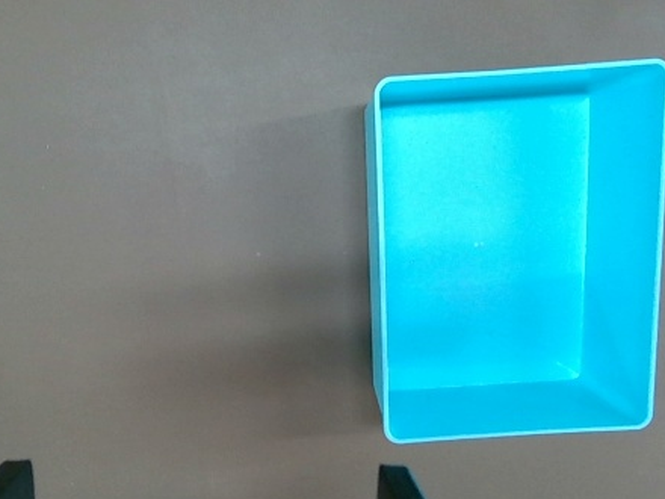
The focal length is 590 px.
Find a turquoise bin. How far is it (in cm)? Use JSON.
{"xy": [516, 182], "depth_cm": 56.8}
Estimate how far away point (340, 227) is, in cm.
58.6
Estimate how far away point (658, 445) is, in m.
0.612
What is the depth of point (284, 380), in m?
0.614
